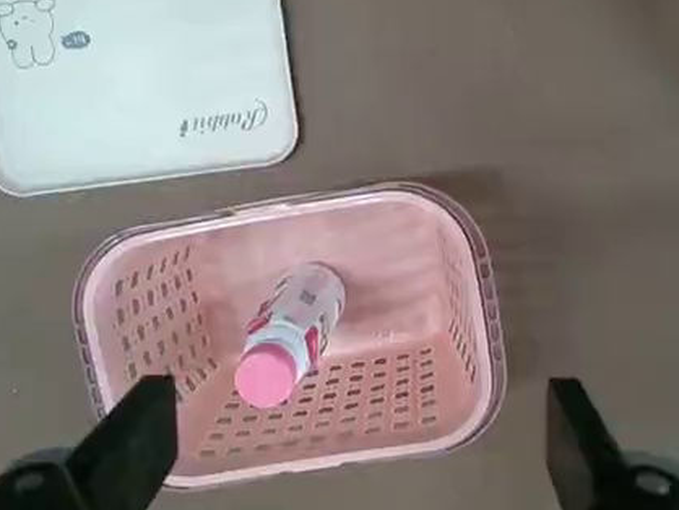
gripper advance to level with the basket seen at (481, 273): 27.5 cm
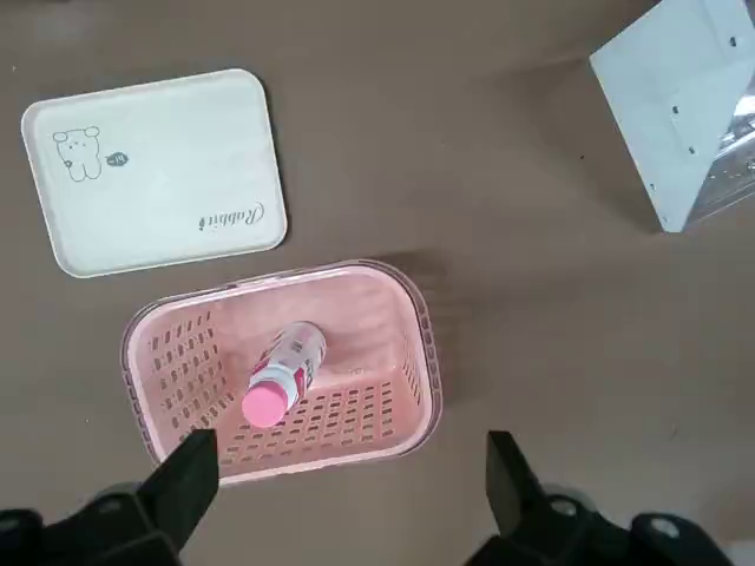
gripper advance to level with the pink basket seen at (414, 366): 30.9 cm
